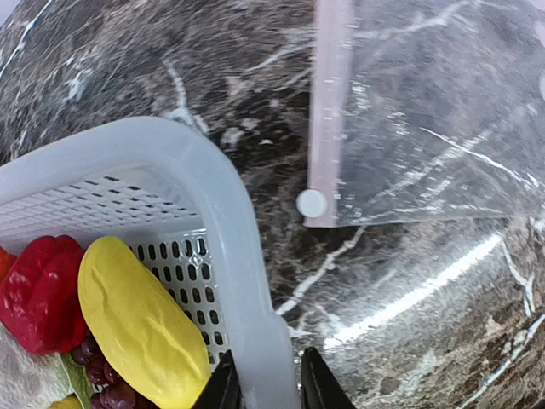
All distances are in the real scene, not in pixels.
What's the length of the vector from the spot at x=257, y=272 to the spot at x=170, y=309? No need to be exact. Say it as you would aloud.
ninety-five millimetres
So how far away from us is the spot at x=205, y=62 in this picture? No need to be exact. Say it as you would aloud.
one hundred eighty-two millimetres
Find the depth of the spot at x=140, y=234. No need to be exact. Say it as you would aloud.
one hundred sixty-five millimetres
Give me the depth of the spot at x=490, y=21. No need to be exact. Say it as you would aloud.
one hundred forty-one millimetres
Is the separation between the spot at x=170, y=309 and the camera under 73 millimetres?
nope
